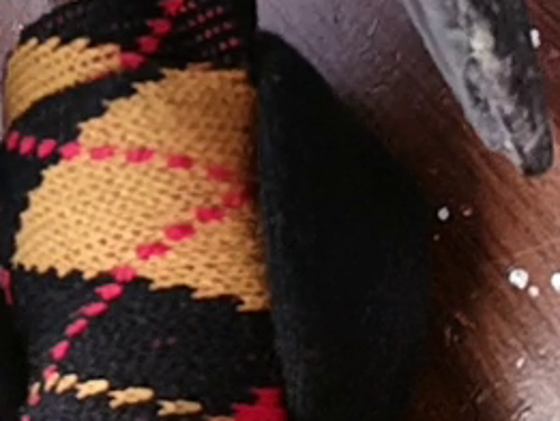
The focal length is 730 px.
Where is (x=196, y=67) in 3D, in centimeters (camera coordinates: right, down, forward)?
(-1.0, -1.7, 8.6)

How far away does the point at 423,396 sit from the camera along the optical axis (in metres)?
0.093

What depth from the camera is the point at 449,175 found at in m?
0.098

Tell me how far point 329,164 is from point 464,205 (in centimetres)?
2.2

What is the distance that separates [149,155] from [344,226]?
0.024 metres

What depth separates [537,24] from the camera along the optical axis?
0.094 metres

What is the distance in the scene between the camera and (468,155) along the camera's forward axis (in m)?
0.097

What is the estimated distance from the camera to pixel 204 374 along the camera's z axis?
2.83 inches

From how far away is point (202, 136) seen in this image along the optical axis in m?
0.082

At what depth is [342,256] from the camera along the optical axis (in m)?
0.083

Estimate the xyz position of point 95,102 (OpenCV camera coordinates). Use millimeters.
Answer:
(-22, -13, 83)

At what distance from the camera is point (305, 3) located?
4.84 inches

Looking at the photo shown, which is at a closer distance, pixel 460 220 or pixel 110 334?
pixel 110 334

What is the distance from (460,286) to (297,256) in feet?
0.087

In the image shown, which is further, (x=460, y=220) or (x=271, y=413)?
(x=460, y=220)

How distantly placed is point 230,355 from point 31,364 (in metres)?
0.024

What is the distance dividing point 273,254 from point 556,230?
1.41 inches

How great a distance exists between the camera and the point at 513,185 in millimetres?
91

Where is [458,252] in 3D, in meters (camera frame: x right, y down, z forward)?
(0.024, 0.006, 0.095)

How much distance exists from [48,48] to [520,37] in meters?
0.057
